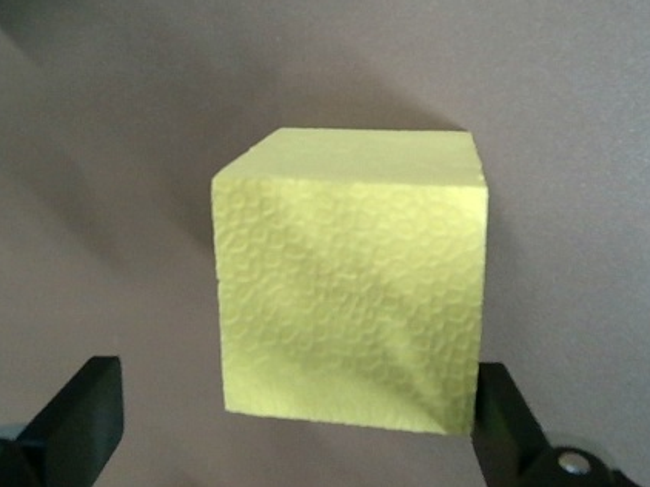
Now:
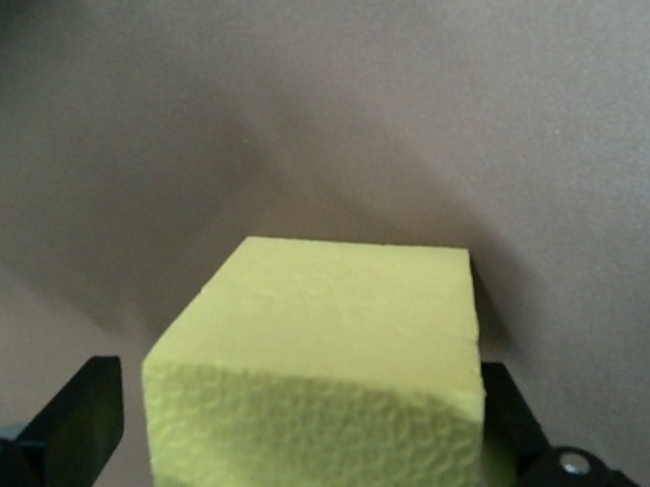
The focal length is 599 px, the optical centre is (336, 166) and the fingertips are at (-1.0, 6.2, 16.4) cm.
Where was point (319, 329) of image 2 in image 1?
[349, 161]
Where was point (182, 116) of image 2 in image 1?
[222, 17]
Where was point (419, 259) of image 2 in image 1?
[429, 136]
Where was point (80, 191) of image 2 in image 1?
[129, 84]
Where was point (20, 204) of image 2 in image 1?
[73, 97]
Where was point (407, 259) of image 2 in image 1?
[418, 136]
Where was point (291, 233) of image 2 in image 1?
[317, 124]
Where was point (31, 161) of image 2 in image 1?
[86, 57]
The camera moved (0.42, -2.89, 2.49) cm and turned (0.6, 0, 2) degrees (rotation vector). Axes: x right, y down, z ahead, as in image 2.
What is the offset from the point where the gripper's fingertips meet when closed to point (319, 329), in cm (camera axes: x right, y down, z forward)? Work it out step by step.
In image 1: (349, 161)
Lens distortion: small
With the camera's turn undone = (349, 161) rotated by (-0.6, 0, -2) degrees = (349, 167)
Parallax in y = 167 - 329 = -162 px
Pixels from centre = 167 - 166 = 1 px
Depth = (focal length · move down - pixels from centre · move ahead) / parallax = (599 · (-2.89) - 1 · 2.49) / (-162) = (-1731.11 - 2.49) / (-162) = -1733.6 / (-162) = 10.7 cm
Right of the camera = (x - centre x) · depth / focal length = (319 - 336) · 10.7 / 599 = -0.3 cm
Down from the camera = (y - centre y) · depth / focal length = (329 - 166) · 10.7 / 599 = 2.9 cm
From the fingertips = (right, down, depth) - fingertips = (-0.3, 2.9, 10.7) - (-1.0, 6.2, 16.4) = (0.7, -3.3, -5.7) cm
Is that point where the fingertips would close? no
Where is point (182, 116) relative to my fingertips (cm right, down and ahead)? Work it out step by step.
In image 1: (222, 17)
Lens distortion: small
With the camera's turn undone = (222, 17) rotated by (-0.6, 0, -2) degrees = (217, 28)
Parallax in y = 28 - 116 = -88 px
Pixels from centre = 28 - 166 = -138 px
Depth = (focal length · move down - pixels from centre · move ahead) / parallax = (599 · (-2.89) - (-138) · 2.49) / (-88) = (-1731.11 - (-343.62)) / (-88) = -1387.49 / (-88) = 15.8 cm
Right of the camera = (x - centre x) · depth / focal length = (182 - 336) · 15.8 / 599 = -4.1 cm
Down from the camera = (y - centre y) · depth / focal length = (116 - 166) · 15.8 / 599 = -1.3 cm
From the fingertips = (right, down, depth) - fingertips = (-4.1, -1.3, 15.8) - (-1.0, 6.2, 16.4) = (-3.1, -7.5, -0.6) cm
Is that point where the fingertips would close? no
